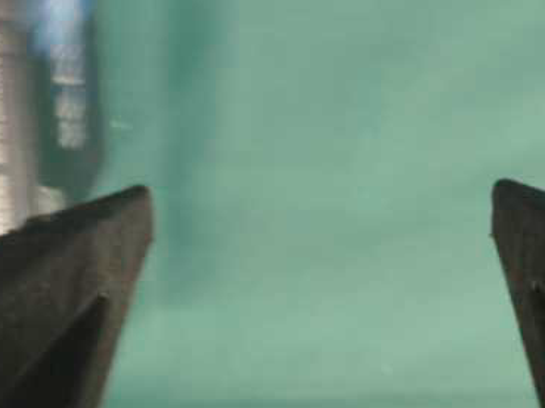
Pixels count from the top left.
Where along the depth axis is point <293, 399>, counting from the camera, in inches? around 15.9 inches
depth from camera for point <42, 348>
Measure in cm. around 12.3 centimeters
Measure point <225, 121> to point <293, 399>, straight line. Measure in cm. around 12.8 centimeters
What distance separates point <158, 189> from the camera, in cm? around 36.1 centimeters
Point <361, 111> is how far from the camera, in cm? around 34.1 centimeters
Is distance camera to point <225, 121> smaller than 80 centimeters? yes
